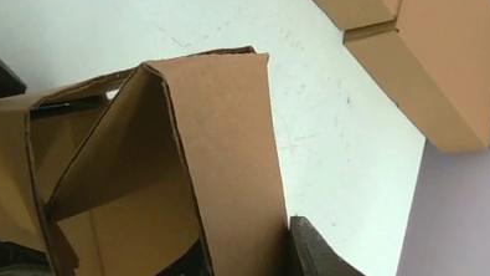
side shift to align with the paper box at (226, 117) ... left by 0.7 centimeters
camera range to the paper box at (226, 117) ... 11.4 centimeters
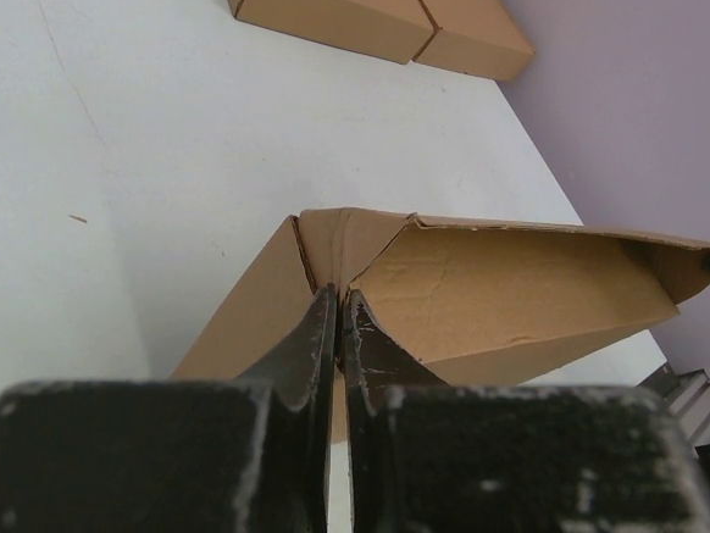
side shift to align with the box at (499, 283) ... right by 7.6 centimeters
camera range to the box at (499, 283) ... 22.8 centimeters
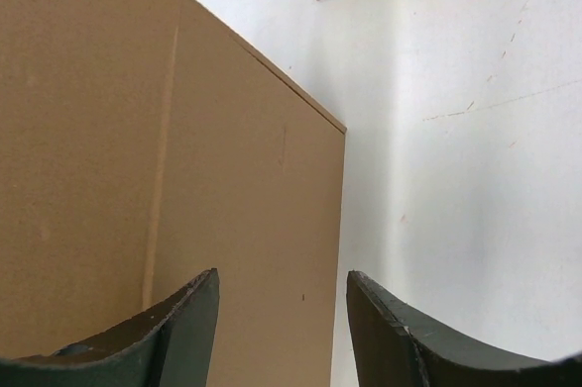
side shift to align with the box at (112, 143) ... left by 6.3 centimeters
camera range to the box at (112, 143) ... 14.4 centimeters
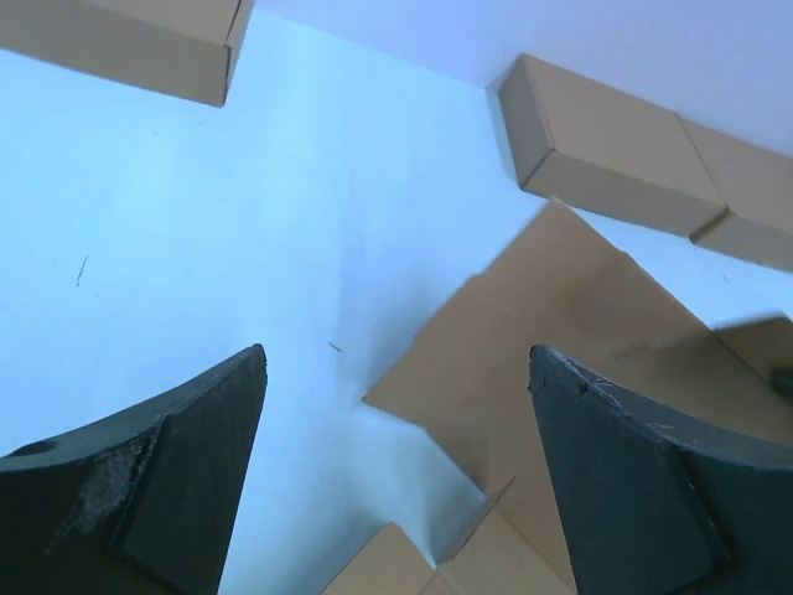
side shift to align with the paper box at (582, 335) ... right by 11.2 centimeters
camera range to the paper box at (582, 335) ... 29.1 centimeters
